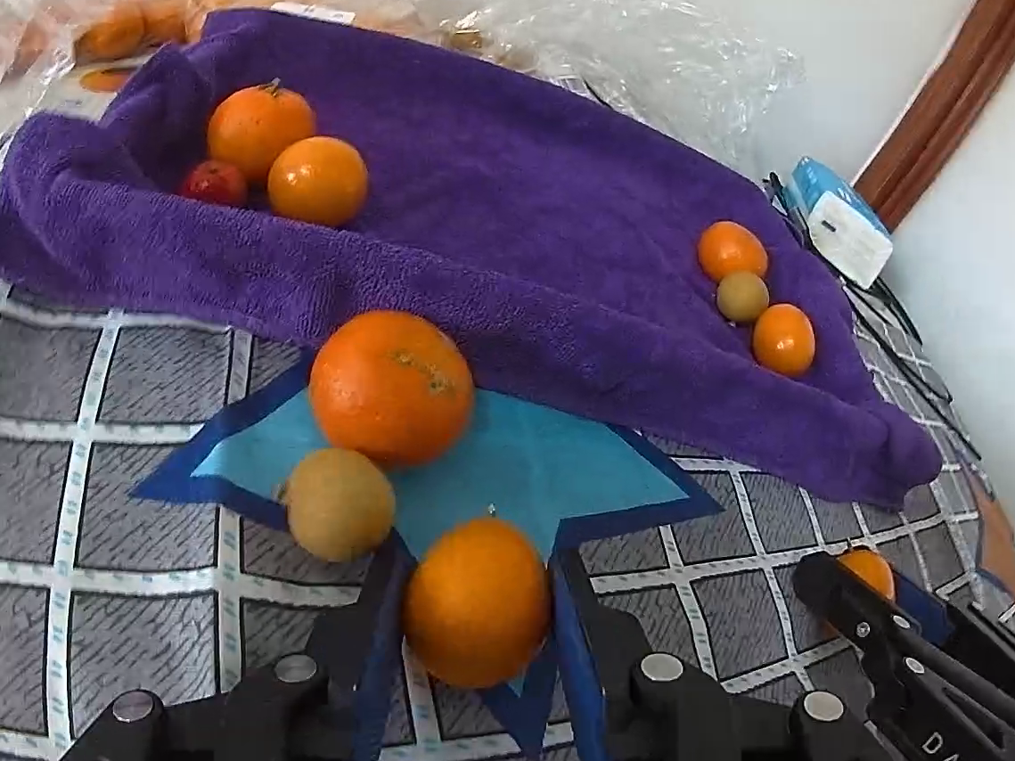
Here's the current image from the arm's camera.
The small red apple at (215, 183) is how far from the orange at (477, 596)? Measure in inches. 5.9 in
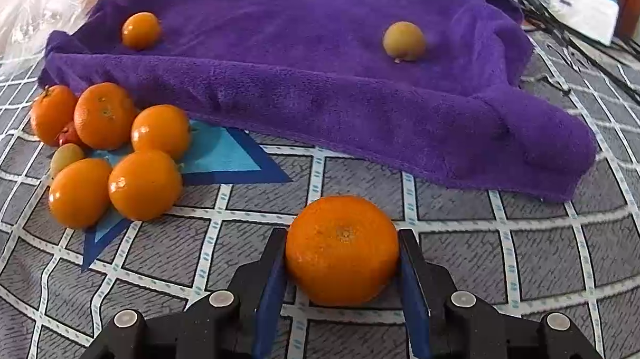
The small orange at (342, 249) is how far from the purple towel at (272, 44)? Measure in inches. 6.7 in
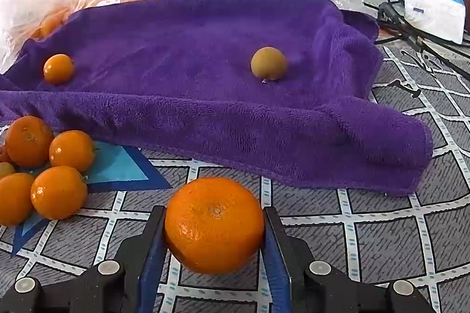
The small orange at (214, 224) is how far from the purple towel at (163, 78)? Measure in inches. 6.7 in
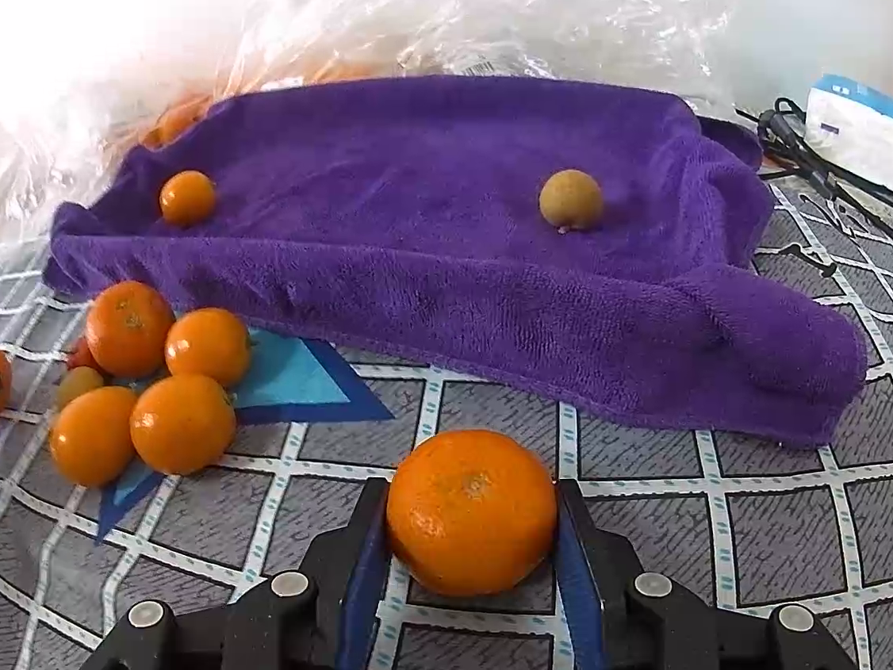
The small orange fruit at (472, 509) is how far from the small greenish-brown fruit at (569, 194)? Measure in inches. 5.6 in
